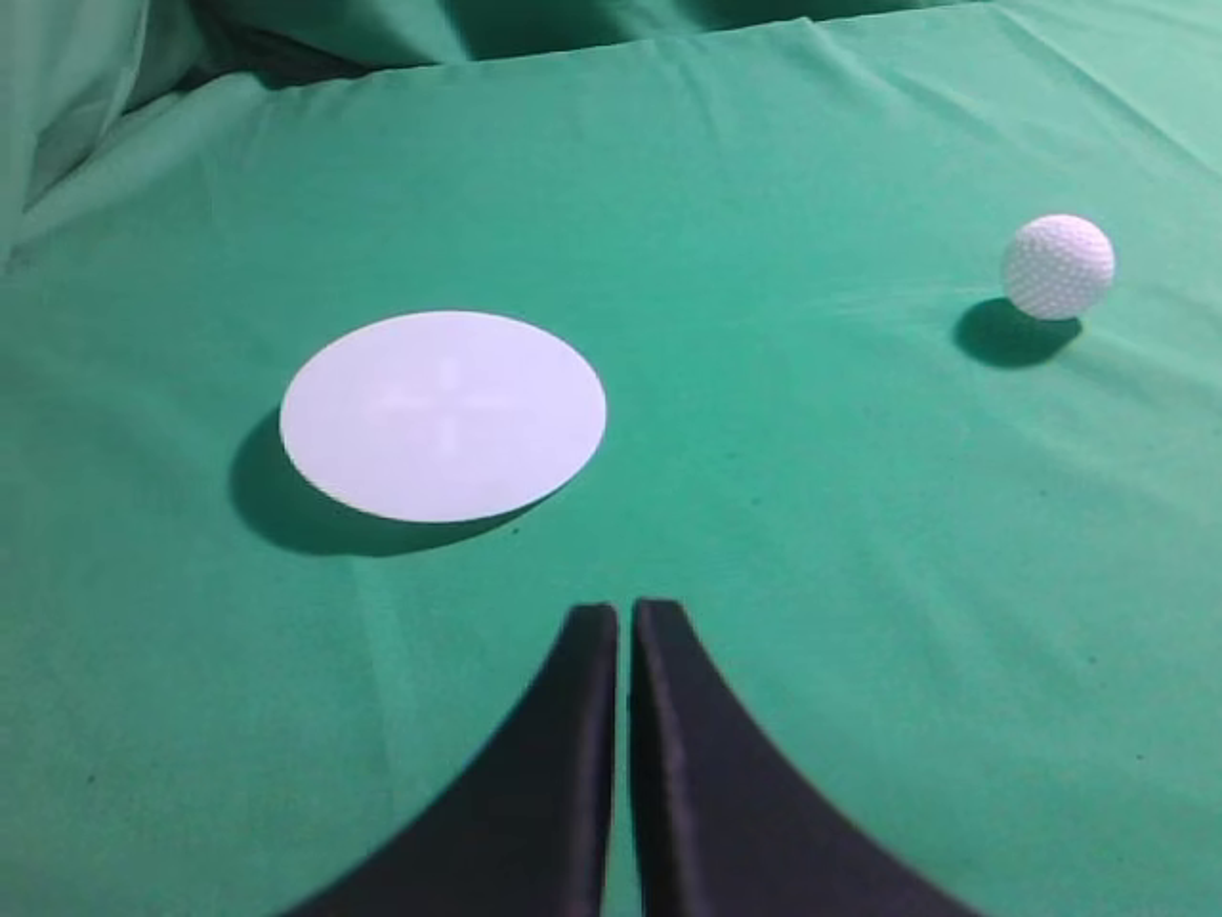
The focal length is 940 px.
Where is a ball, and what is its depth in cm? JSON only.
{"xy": [1060, 264], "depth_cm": 35.2}
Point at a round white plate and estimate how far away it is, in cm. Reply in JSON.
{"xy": [443, 413], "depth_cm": 35.0}
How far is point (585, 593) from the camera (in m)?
0.289
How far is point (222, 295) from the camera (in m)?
0.442
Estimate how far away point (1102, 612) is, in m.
0.269
